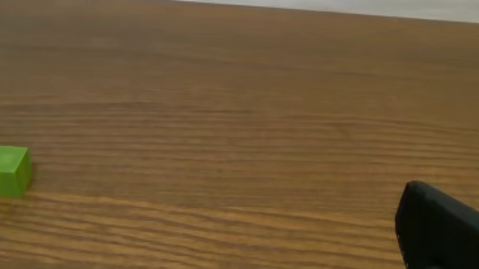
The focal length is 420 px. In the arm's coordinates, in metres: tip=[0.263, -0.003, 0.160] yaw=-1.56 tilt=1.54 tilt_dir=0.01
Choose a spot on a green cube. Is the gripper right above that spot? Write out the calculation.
Green cube: at (5, 169)
Going straight down, the gripper lands: below the image
Offset right in the image ≈ -0.131 m
Offset up in the image ≈ 0.152 m
Image right, in the arm's axes = (cos(yaw), sin(yaw)) = (cos(-1.56), sin(-1.56)) = (0.011, -1.000)
Image up, in the arm's axes = (-sin(yaw), cos(yaw)) = (1.000, 0.011)
Move = offset right × image right + offset up × image up = -0.131 × (0.011, -1.000) + 0.152 × (1.000, 0.011) = (0.151, 0.133) m
Target = tip + move = (0.263, -0.003) + (0.151, 0.133) = (0.414, 0.130) m
Distance to move = √(0.151² + 0.133²) = 0.201 m
Lined up (within 0.02 m)? 0.201 ≥ 0.02, so no
